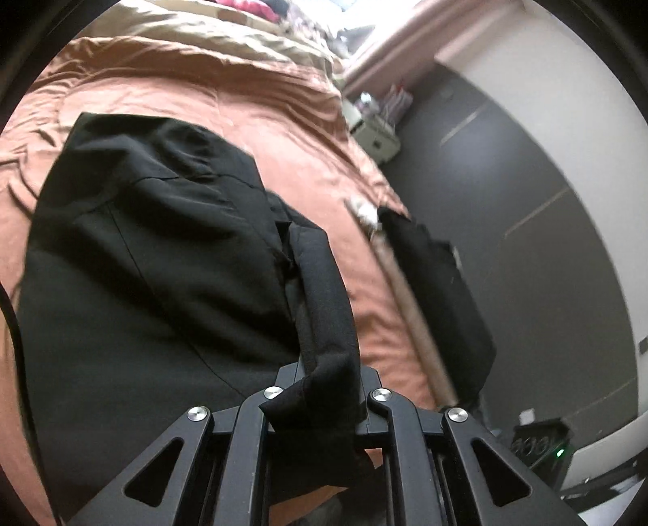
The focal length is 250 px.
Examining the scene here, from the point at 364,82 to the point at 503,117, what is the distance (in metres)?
0.86

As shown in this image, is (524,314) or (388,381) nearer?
(388,381)

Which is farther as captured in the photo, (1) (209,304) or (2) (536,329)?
(2) (536,329)

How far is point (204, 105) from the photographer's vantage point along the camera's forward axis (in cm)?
40.2

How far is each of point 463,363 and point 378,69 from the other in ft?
5.31

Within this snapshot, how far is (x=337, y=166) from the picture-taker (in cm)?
57.6

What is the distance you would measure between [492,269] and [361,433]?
1327 mm

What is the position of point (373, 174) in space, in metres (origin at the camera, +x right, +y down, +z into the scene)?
(0.136, -0.293, 0.647)

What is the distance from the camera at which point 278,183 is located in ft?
1.29

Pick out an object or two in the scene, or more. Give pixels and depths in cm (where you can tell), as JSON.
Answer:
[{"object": "black garment", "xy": [154, 258]}, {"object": "dark floor", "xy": [525, 194], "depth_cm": 90.5}, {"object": "small white cabinet", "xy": [375, 135], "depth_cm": 127.7}]

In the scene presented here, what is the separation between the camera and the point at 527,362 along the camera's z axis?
0.90m

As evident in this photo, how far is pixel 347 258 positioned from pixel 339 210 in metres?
0.11

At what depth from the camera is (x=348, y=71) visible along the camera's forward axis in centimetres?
109.0

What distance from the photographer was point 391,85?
1239 millimetres

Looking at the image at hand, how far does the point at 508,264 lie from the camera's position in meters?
1.01

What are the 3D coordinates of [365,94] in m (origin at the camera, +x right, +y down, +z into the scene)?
(0.249, -1.128, 1.201)

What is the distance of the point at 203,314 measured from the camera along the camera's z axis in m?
0.14

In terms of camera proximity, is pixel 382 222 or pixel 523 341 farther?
pixel 523 341
